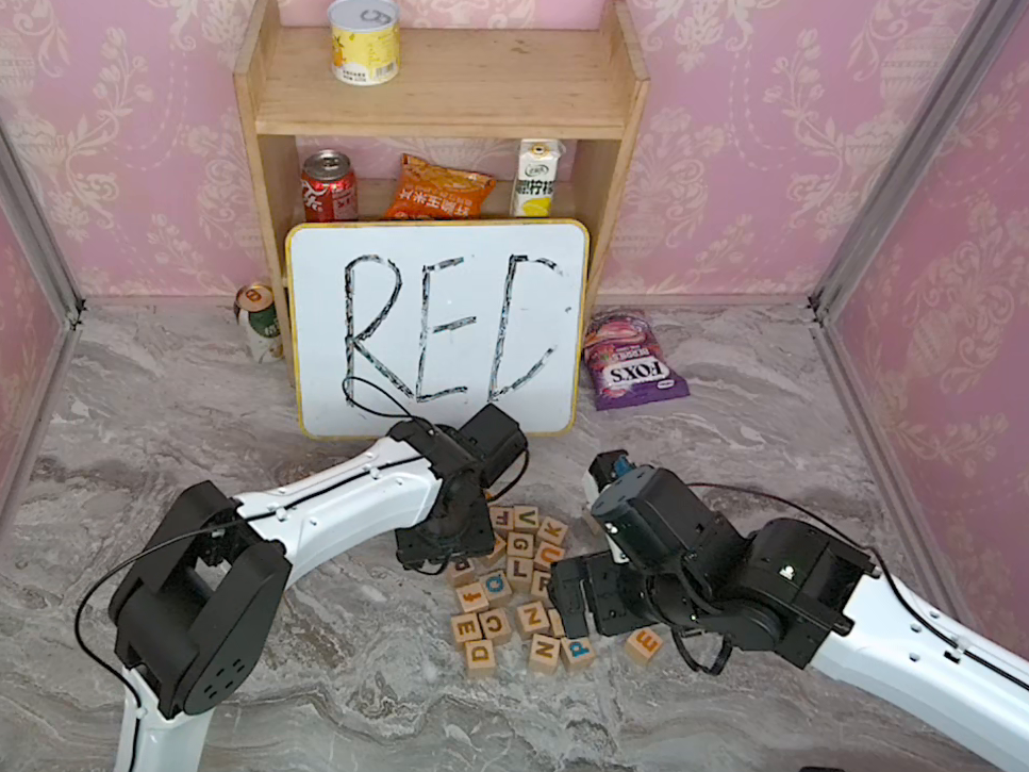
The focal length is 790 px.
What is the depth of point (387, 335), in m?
0.946
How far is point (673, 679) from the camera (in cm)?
86.7
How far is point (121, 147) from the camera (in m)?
1.054
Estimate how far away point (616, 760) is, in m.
0.816
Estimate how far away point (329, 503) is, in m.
0.569
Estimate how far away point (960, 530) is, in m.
0.979
